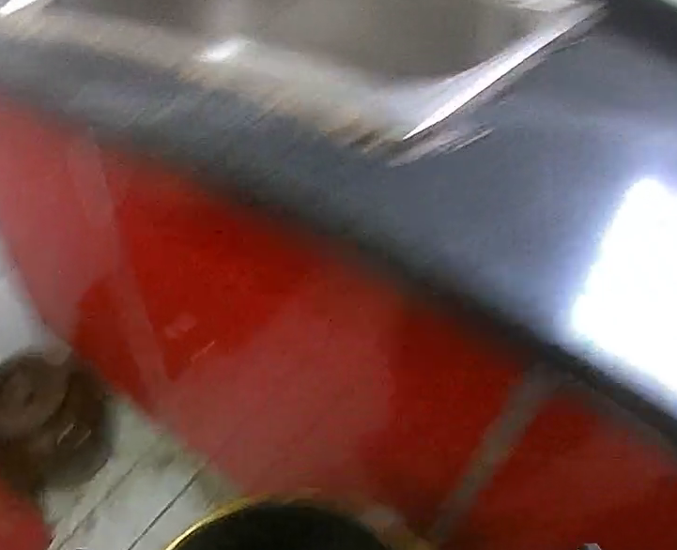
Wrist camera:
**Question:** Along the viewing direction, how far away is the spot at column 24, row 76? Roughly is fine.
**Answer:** Roughly 36 centimetres

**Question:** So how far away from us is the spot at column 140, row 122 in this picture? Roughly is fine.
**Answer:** Roughly 31 centimetres

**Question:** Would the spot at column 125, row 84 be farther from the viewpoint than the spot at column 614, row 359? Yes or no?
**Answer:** Yes

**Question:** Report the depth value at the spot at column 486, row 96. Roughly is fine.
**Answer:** Roughly 34 centimetres

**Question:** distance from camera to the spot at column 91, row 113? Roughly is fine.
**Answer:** Roughly 32 centimetres

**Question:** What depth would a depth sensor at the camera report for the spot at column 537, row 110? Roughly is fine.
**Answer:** Roughly 34 centimetres

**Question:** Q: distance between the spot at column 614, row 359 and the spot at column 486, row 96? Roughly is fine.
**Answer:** Roughly 19 centimetres

